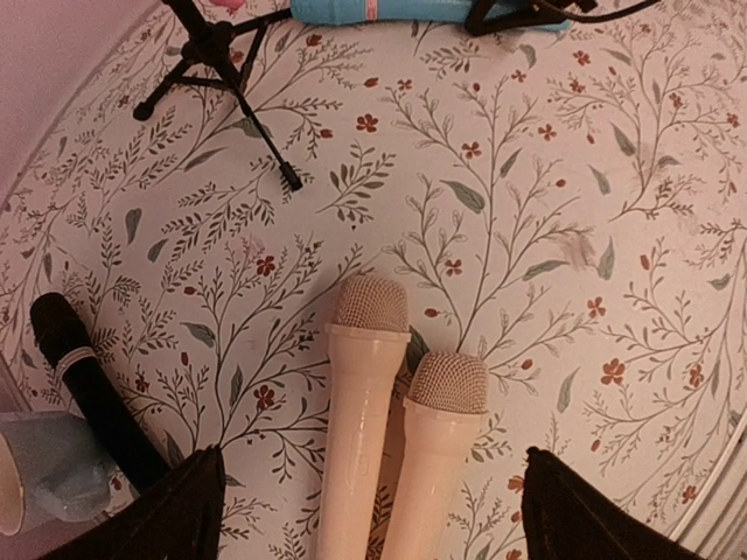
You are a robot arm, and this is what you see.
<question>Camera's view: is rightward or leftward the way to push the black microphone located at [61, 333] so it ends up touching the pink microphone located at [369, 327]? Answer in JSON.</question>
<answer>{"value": "rightward"}</answer>
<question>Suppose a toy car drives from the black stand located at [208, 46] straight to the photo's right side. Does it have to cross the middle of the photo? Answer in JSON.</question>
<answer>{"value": "yes"}</answer>
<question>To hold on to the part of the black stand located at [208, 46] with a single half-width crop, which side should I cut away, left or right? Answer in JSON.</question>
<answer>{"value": "right"}</answer>
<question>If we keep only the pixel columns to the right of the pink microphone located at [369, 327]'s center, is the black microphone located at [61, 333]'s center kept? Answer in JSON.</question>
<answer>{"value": "no"}</answer>
